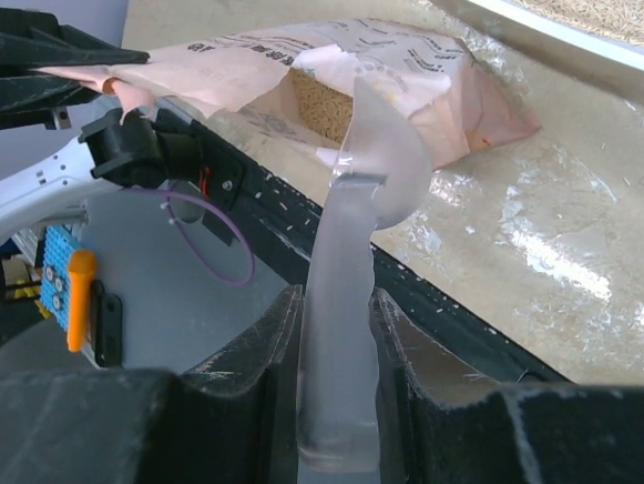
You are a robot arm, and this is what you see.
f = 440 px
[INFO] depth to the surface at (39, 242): 107 centimetres
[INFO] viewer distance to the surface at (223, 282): 64 centimetres
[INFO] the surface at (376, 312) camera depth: 12 centimetres
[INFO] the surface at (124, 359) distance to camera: 84 centimetres
